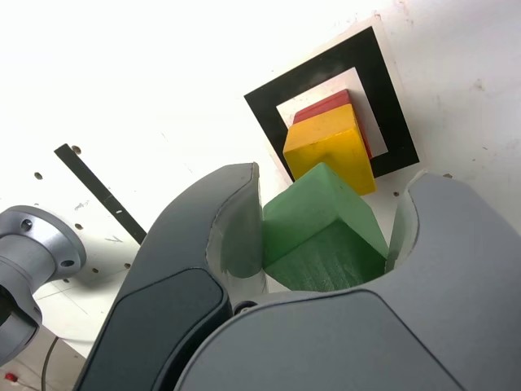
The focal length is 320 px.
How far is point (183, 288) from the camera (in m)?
0.069
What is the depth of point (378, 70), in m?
0.213
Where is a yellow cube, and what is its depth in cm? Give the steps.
Position in the image: (328, 138)
Endpoints: (290, 170), (364, 146)
Size in pixels = √((364 - 290)² + (170 - 146)²) = 78 px
Actual size ≈ 4.0 cm
Depth = focal length × actual size / size in pixels = 320 × 4.0 / 78 = 16.4 cm
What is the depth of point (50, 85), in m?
0.262
